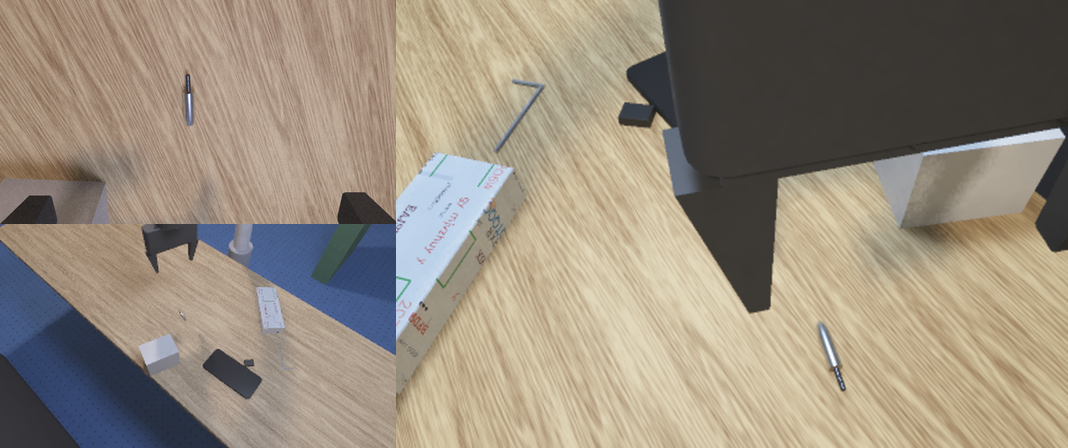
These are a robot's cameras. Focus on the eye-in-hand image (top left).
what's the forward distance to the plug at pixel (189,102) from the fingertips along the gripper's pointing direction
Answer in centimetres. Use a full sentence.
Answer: Looking down the gripper's axis, the fingertips are behind the plug at pixel (189,102) by 16.4 centimetres.
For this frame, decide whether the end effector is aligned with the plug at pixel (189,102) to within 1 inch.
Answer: No.
